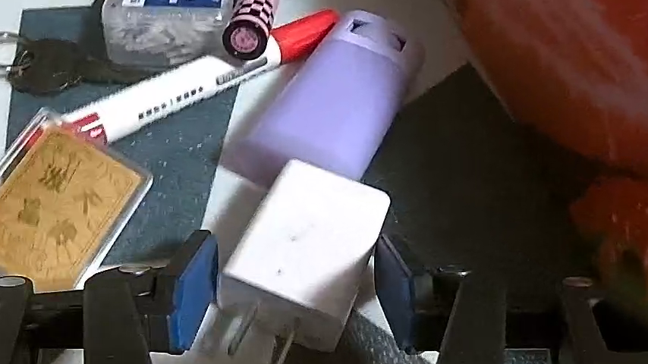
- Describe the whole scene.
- A gripper with two dark jaws is positioned around a white plug adapter with metal prongs. Around it lie a purple object, a marker, a clear case with a tan patterned face, a small clear container and some keys. Something large and red or orange fills the upper right.
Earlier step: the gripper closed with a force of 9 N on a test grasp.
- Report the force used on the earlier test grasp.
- The test grasp used a force of 9 N.
- Checking: how far is the red-capped marker at x=199, y=83 from my camera right now?
- I'd estimate 20.8cm.
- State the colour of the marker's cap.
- The marker's cap is red.
- gripper aperture needed for the white plug charger at x=306, y=251?
- 3.2cm
- So how far away from us is the thing at x=646, y=24 in this picture?
- Approximately 14.3cm.
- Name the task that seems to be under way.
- Picking up a plug adapter.
- Let me check the distance from the lilac case at x=327, y=98 to the white plug charger at x=306, y=251.
- About 6.8cm apart.
